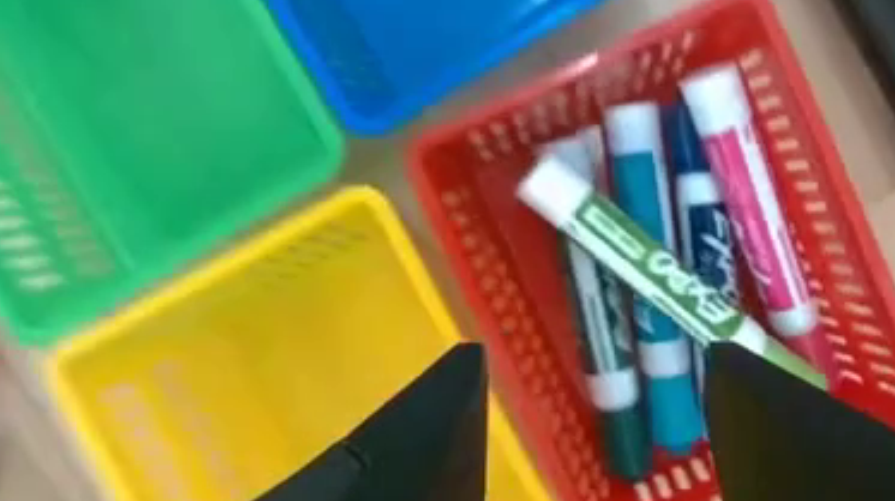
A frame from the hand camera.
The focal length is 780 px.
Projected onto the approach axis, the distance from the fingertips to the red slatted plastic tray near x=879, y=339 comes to 11.6 cm.
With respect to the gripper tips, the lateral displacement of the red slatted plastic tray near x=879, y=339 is 10.0 cm right.
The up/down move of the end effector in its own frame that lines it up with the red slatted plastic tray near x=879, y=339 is 5.8 cm down.
